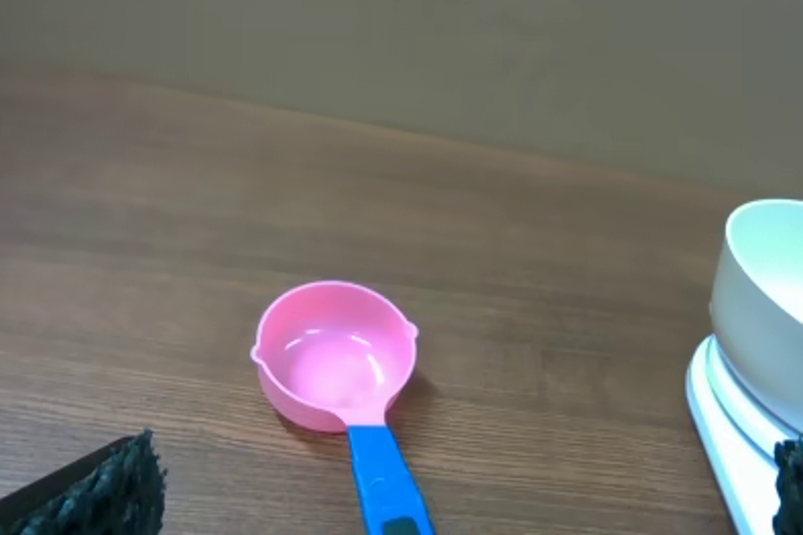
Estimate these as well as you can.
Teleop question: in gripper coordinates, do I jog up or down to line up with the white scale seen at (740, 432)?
down

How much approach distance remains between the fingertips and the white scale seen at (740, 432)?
7.2 in

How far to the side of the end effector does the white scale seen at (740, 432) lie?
5.1 in right

